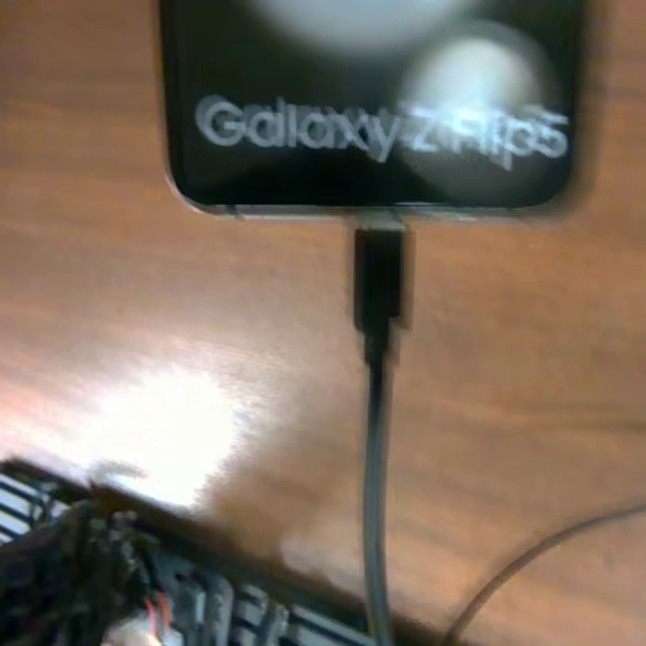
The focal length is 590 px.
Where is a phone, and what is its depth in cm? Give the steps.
Position in the image: (352, 104)
Edge pixels: (165, 108), (576, 108)
Span in pixels = 576 − 165 = 411 px
Real span ≈ 6.6 cm
Distance from the camera = focal length × real span / span in pixels = 590 × 6.6 / 411 = 9.5 cm
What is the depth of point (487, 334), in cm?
35.2
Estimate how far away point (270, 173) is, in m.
0.095
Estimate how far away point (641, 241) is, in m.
0.316
